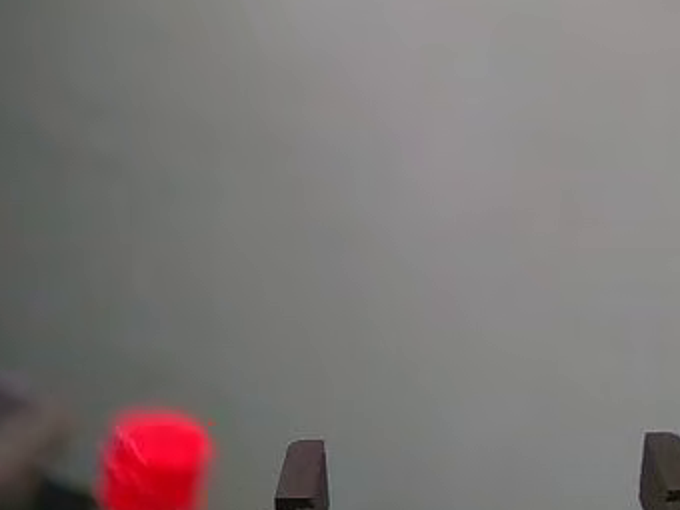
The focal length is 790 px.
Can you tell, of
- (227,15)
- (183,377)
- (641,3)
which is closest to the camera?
(641,3)

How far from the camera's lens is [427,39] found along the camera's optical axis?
72.8cm

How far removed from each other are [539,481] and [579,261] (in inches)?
8.77

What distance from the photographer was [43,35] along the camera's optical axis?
2.625ft

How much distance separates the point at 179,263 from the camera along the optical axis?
814 millimetres

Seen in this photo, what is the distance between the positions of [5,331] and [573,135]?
23.96 inches

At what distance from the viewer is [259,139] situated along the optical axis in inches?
30.56

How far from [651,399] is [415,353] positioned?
0.232m

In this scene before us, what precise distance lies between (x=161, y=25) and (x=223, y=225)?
0.673 feet

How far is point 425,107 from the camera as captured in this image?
0.740 m

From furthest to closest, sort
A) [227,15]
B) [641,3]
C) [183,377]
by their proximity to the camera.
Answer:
[183,377], [227,15], [641,3]

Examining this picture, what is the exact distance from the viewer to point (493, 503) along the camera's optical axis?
79.6 centimetres

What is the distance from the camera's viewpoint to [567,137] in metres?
0.720

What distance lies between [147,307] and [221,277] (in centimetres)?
8.4

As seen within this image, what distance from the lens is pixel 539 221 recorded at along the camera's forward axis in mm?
739

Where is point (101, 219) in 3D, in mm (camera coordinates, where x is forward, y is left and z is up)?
(821, 237, 38)

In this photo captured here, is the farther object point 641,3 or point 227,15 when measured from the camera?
point 227,15

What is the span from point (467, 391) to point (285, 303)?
199 millimetres

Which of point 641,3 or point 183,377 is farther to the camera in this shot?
point 183,377

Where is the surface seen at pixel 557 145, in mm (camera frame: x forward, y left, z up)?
(723, -205, 104)

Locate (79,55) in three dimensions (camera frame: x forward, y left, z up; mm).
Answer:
(796, 257, 200)

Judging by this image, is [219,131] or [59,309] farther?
[59,309]

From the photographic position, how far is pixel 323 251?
0.784 meters
